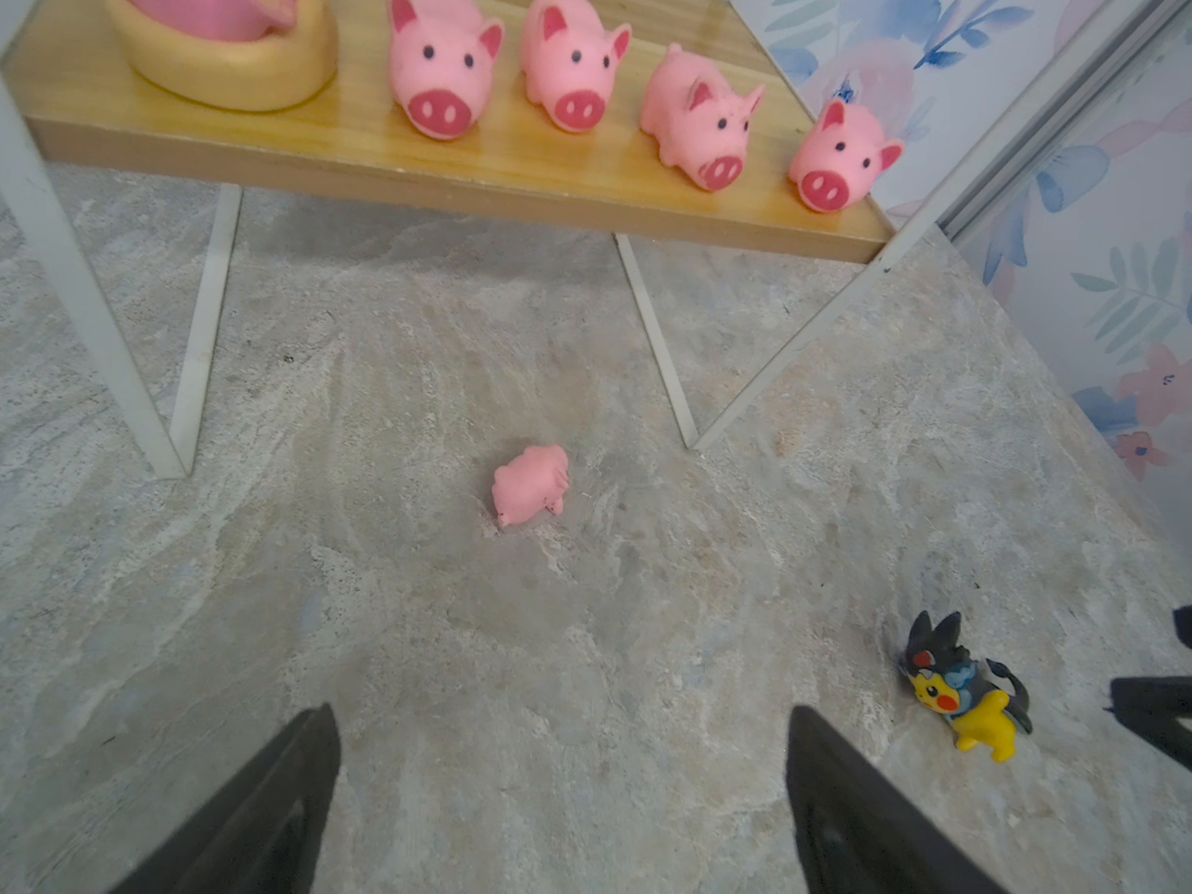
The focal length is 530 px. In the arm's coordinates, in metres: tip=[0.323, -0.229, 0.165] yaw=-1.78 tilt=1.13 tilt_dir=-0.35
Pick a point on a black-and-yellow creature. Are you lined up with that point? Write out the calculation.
Black-and-yellow creature: at (967, 687)
Going straight down, the gripper lands at: (450, 794)
Offset right in the picture ≈ 0.250 m
Offset up in the picture ≈ 0.044 m
Picture right, in the arm's axes = (cos(yaw), sin(yaw)) = (cos(-1.78), sin(-1.78)) = (-0.208, -0.978)
Picture up, in the arm's axes = (-sin(yaw), cos(yaw)) = (0.978, -0.208)
Move = offset right × picture right + offset up × picture up = 0.250 × (-0.208, -0.978) + 0.044 × (0.978, -0.208) = (-0.009, -0.254) m
Target = tip + move = (0.323, -0.229) + (-0.009, -0.254) = (0.314, -0.483) m
Length of the move = √((-0.009)² + (-0.254)²) = 0.254 m
Lined up (within 0.02 m)? 0.254 ≥ 0.02, so no
